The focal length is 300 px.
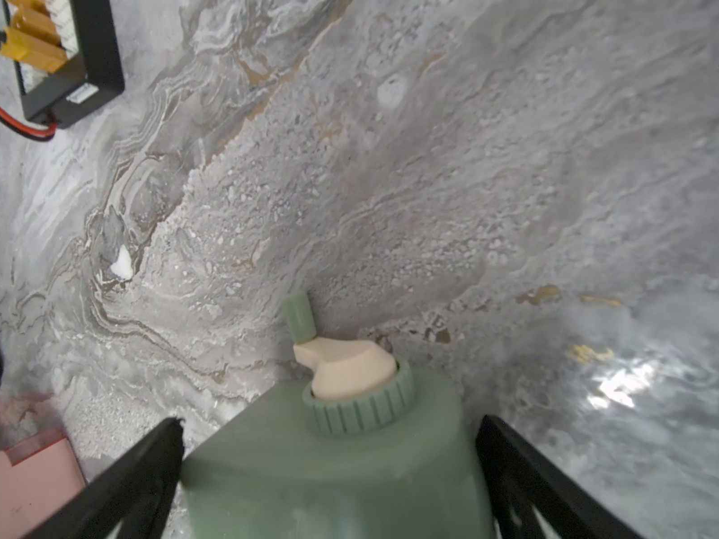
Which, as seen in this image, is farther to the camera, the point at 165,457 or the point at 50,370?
the point at 50,370

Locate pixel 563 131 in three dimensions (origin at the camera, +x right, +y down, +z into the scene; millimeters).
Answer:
(59, -38, 93)

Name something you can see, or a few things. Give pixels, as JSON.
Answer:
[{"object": "green pencil sharpener", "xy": [335, 485]}]

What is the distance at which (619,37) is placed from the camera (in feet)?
0.28

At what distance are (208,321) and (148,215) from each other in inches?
2.62

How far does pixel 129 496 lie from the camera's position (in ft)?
0.22

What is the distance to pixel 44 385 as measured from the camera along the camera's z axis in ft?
0.74

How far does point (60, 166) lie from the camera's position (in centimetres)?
18.4

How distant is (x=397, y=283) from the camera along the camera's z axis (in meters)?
0.12

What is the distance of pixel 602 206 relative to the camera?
93 millimetres

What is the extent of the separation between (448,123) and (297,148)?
0.06 metres

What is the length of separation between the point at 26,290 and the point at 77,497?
0.850 ft

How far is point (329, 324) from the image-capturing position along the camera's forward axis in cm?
12.8

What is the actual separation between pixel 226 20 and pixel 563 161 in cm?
14.4

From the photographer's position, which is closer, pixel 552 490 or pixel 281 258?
pixel 552 490

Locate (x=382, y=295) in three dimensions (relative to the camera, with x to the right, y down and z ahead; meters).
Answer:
(0.008, 0.009, 0.118)

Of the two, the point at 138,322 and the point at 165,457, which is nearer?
the point at 165,457

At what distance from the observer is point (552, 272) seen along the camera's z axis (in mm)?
99
